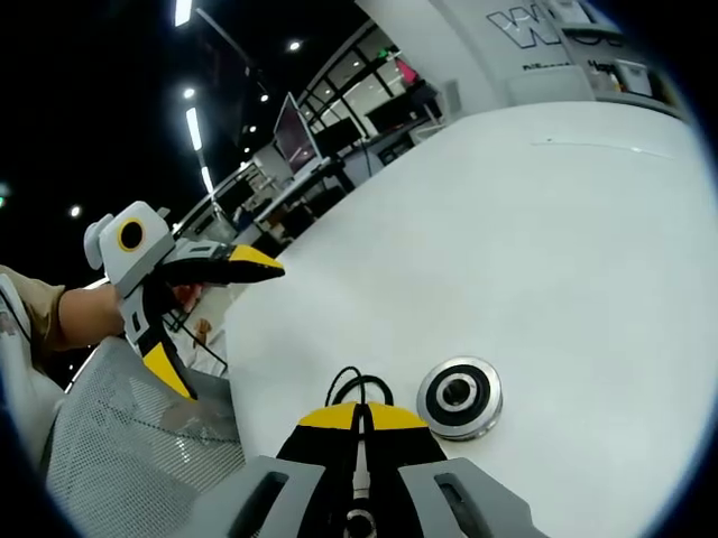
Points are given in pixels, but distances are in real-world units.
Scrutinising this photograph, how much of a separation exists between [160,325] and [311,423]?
160mm

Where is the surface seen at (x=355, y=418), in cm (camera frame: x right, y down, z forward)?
(-0.3, 5.3, 8.3)

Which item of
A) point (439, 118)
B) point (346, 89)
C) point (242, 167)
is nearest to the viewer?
point (439, 118)

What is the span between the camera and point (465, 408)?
8.9 centimetres

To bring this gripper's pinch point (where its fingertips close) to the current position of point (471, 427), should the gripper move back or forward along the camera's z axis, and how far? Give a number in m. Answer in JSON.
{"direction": "back", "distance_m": 0.043}

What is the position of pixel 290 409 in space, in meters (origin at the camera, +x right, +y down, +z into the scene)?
(-0.059, 0.102, 0.168)

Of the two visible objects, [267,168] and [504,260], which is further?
[267,168]

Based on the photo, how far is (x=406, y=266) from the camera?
0.225m

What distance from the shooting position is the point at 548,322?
0.106 m

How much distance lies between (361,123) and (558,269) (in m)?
4.156

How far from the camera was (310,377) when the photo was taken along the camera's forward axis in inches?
7.27

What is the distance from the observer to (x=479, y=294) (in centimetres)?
15.3

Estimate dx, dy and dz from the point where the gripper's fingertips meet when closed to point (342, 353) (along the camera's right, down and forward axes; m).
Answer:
(-0.020, -0.005, 0.060)

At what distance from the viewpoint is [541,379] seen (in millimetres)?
88

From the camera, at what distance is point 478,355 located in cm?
12.2

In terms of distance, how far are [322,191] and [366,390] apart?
2.530 meters

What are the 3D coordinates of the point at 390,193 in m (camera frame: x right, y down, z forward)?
(0.053, -0.169, 0.419)

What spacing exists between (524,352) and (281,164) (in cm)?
494.5

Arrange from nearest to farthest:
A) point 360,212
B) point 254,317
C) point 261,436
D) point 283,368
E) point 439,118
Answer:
point 261,436 → point 283,368 → point 254,317 → point 360,212 → point 439,118

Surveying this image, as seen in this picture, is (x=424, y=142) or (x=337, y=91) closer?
(x=424, y=142)

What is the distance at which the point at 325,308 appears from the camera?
250 mm

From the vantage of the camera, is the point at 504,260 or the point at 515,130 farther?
the point at 515,130

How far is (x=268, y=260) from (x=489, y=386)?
0.165 meters

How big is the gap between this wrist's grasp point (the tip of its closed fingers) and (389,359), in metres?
0.036

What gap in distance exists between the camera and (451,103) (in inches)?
55.00

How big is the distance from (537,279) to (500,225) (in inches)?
3.12

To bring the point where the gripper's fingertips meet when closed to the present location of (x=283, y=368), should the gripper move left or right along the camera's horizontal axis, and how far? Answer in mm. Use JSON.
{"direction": "left", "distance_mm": 81}
